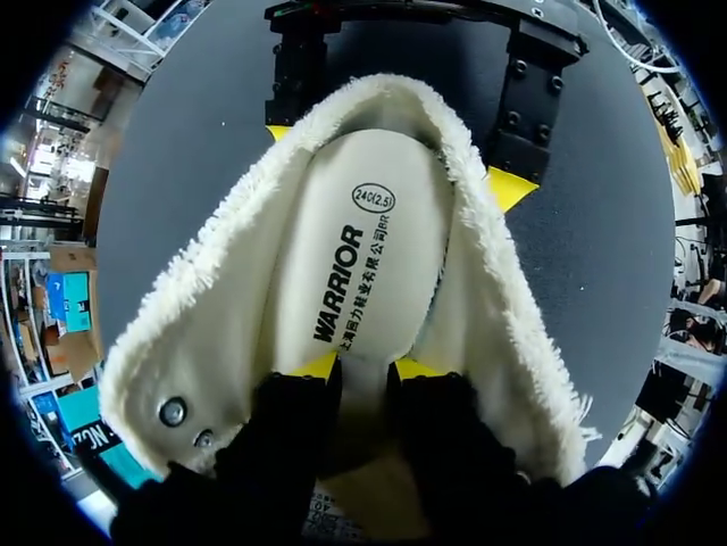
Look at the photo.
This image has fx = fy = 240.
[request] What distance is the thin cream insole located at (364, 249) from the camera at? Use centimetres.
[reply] 9.3 centimetres, roughly.
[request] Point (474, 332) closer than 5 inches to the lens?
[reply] Yes
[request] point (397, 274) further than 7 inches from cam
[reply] No
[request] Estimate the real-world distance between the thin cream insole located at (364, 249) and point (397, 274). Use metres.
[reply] Roughly 0.016 metres in a straight line.
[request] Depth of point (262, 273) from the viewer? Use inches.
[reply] It's 3.1 inches away.
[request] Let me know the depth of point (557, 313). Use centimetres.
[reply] Somewhere near 10.1 centimetres.
